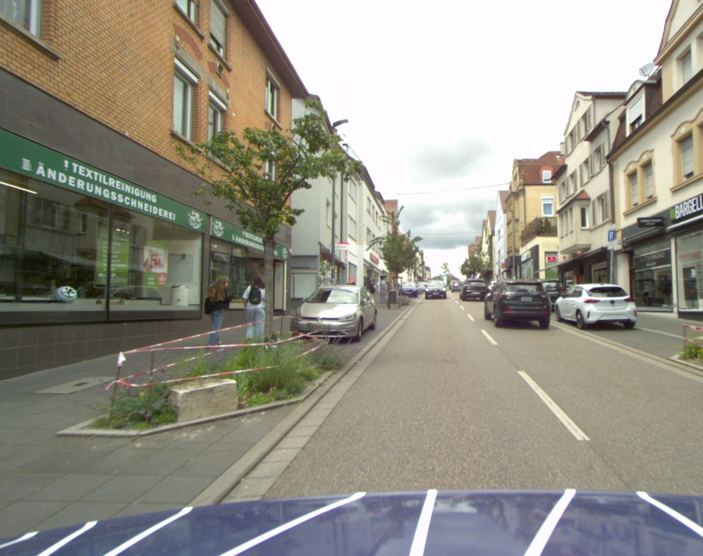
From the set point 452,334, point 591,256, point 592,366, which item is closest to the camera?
point 592,366

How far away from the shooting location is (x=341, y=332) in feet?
33.4

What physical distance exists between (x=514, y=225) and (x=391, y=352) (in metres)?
37.6

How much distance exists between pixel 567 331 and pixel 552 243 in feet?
82.3

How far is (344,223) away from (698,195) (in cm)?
2234

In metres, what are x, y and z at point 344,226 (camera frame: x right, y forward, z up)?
(-0.11, 30.73, 3.76)

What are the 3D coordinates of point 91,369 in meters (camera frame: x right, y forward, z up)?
(-4.49, 8.45, -1.65)

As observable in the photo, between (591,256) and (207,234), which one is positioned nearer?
(207,234)

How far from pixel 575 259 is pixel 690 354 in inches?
757

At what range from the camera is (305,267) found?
22150 mm

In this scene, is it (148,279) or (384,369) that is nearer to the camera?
(384,369)

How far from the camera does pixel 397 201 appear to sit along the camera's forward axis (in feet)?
211

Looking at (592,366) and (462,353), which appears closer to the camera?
(592,366)

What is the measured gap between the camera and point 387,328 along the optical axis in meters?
14.7

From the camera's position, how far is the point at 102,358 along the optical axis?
887 centimetres

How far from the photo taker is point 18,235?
783 centimetres

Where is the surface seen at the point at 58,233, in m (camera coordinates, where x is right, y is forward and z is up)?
(-5.63, 9.58, 0.88)

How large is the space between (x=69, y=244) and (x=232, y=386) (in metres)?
6.36

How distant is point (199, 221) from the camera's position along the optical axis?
1199cm

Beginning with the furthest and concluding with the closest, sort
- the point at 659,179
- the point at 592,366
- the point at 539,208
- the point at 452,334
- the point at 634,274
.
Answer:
the point at 539,208
the point at 634,274
the point at 659,179
the point at 452,334
the point at 592,366

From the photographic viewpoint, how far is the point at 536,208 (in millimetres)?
41025

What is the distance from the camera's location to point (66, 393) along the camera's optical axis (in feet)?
22.5

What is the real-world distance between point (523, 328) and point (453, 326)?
2471mm
